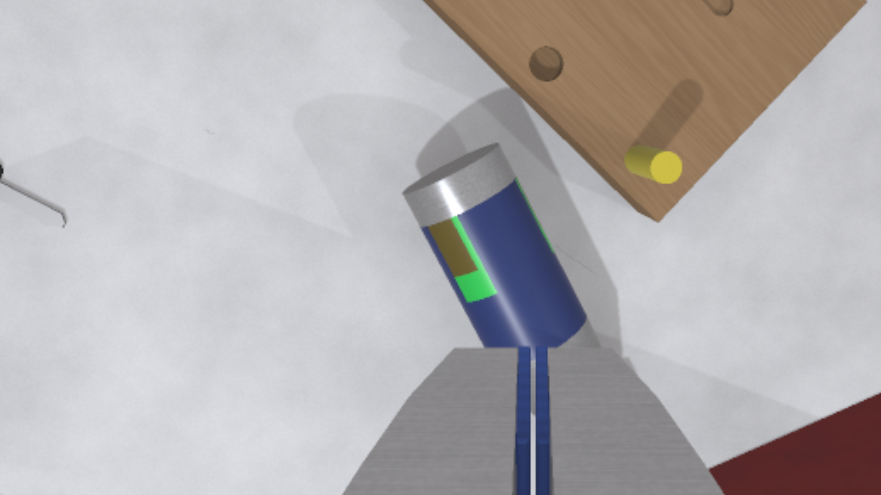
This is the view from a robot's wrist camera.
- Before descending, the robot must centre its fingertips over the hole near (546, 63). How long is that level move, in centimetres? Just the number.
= 7
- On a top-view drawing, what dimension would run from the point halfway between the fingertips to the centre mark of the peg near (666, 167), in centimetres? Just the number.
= 8
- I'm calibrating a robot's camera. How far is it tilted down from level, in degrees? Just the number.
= 79
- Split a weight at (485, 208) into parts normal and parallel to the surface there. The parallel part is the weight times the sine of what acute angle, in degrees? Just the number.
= 12
